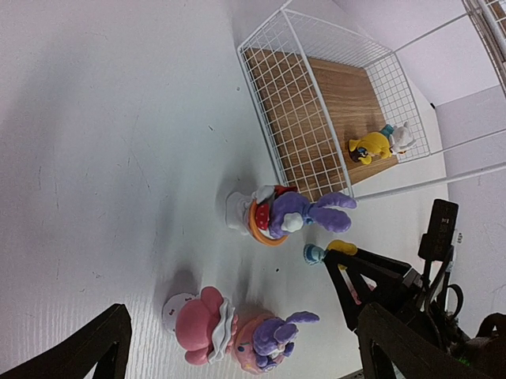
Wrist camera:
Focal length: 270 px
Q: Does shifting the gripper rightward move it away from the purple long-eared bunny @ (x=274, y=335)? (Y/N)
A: N
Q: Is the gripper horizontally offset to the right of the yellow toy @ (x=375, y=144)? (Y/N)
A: N
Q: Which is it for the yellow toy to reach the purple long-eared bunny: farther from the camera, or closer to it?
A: closer
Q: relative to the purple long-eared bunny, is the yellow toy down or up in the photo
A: up
